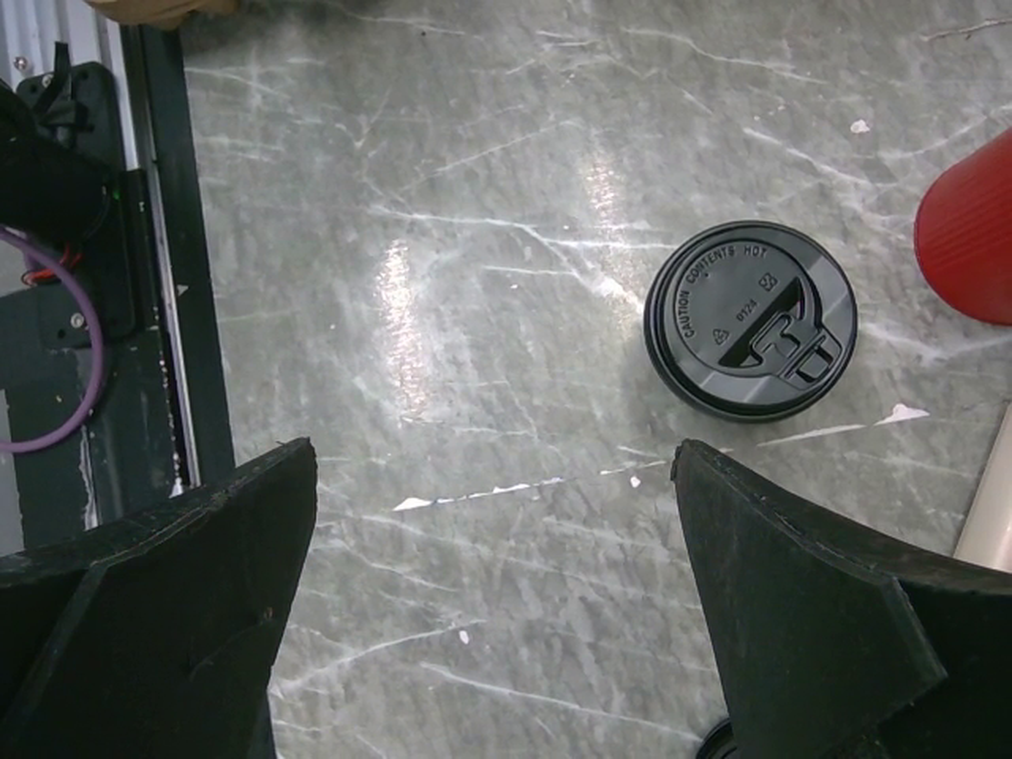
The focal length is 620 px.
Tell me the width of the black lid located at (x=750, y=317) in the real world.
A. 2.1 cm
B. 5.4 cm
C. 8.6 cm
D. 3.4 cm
C.
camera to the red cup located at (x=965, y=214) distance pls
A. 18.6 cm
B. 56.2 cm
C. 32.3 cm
C.
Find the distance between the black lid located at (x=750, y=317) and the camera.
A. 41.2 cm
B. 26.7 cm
B.
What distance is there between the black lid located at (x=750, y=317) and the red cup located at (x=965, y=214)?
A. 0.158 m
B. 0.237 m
A.
